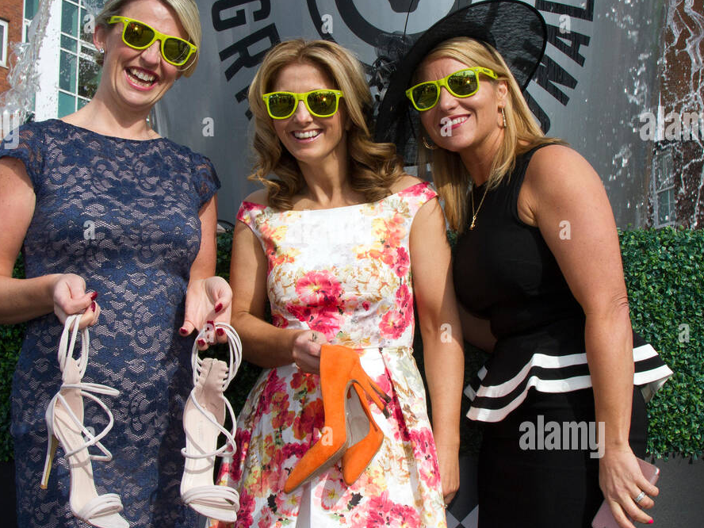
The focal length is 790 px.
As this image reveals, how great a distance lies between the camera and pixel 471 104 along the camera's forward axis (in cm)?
229

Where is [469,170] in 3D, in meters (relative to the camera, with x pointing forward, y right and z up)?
(2.42, 0.36, 0.28)

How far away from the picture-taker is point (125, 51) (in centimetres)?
216

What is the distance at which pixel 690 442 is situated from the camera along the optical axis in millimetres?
3023

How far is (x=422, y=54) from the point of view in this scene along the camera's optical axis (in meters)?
2.41

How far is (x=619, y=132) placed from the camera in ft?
11.9

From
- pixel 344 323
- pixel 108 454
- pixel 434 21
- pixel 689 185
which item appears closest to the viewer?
pixel 108 454

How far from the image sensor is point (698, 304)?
9.97 ft

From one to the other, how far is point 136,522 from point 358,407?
2.08ft

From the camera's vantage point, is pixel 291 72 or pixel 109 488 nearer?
pixel 109 488

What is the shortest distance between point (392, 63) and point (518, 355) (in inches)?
58.4

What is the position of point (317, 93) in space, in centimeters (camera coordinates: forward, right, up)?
(225, -10, 48)

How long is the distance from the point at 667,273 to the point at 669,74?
7.97 meters

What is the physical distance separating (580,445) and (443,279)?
56cm

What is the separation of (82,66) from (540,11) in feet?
65.1

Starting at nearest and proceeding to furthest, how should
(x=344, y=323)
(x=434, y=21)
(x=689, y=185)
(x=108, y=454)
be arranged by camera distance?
(x=108, y=454)
(x=344, y=323)
(x=434, y=21)
(x=689, y=185)

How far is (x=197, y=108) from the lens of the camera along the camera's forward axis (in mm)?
3597

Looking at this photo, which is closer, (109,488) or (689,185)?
(109,488)

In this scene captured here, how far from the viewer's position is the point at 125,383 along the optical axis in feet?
6.49

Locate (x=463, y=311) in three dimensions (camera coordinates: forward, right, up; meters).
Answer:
(2.43, 0.34, -0.14)

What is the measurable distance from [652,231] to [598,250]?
124 centimetres

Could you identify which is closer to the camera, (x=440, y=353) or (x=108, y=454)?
(x=108, y=454)

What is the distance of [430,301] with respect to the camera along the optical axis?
220 cm
